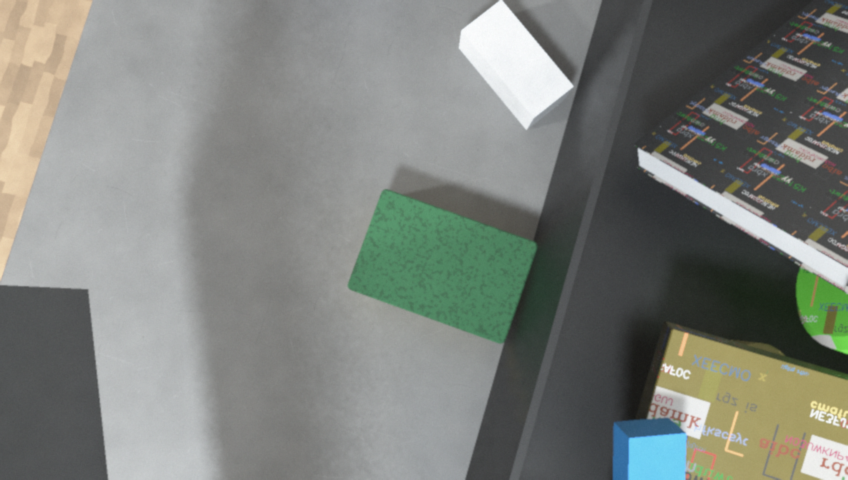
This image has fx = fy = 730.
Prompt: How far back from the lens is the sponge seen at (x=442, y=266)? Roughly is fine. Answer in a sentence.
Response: I'd estimate 49cm.

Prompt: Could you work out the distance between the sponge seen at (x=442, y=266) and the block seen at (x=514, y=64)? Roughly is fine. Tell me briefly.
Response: Straight line: 15cm.

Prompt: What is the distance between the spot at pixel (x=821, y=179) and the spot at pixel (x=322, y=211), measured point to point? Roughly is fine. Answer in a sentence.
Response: I get 32cm.

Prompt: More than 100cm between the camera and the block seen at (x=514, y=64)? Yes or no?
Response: no

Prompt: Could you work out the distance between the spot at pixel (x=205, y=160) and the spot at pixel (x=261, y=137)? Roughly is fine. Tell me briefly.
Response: Straight line: 4cm.

